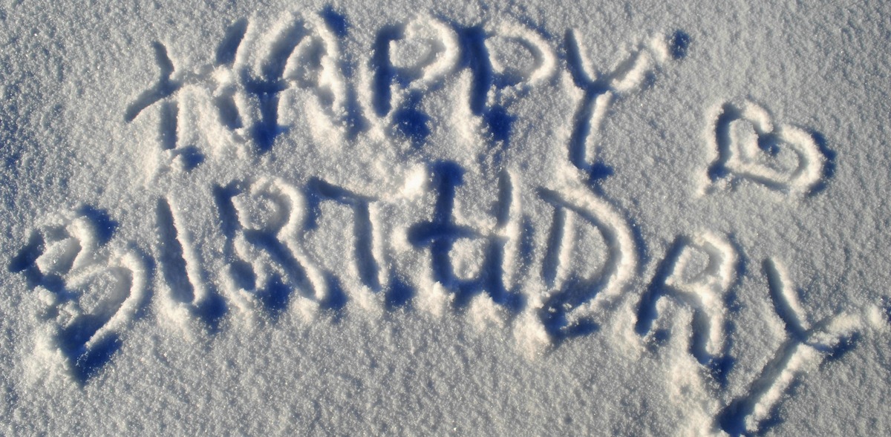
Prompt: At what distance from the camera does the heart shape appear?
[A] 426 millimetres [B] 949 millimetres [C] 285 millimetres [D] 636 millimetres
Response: [B] 949 millimetres

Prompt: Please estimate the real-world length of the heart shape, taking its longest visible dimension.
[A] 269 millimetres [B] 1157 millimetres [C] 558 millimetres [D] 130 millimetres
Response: [D] 130 millimetres

